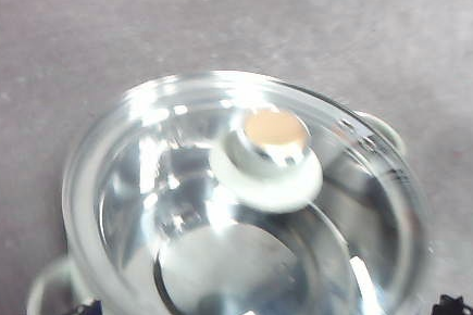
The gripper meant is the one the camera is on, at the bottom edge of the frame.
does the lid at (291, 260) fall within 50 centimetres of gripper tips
Yes
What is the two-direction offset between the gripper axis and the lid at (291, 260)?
Right: 2.0 centimetres, down: 12.2 centimetres
